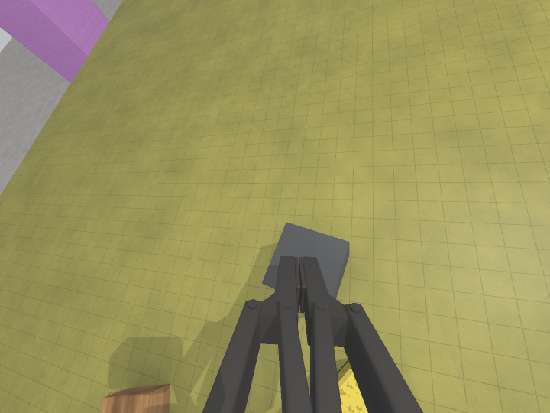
**Question:** What distance is there between pixel (79, 373) and the block located at (311, 246)?
**Answer:** 26.0cm

**Question:** farther from camera: pixel (436, 178) than the block located at (311, 246)? True or false?
**Answer:** True

**Question:** Any idea how far pixel (422, 81) is from pixel (436, 178)?
**Answer:** 11.3cm

**Question:** Camera distance of pixel (217, 287)?
**Answer:** 21.2cm

**Question:** I'm trying to tell which is farther from the camera, pixel (54, 61) or pixel (79, 373).
**Answer:** Pixel (54, 61)

**Question:** Tell me how far into the scene pixel (422, 81) sits, measured from the camera.
**Answer:** 23.3cm

**Question:** Along the viewing direction, how far away is pixel (37, 312)?
**Answer:** 26.4cm

**Question:** Estimate the distance from the camera to pixel (346, 206).
**Answer:** 20.6cm

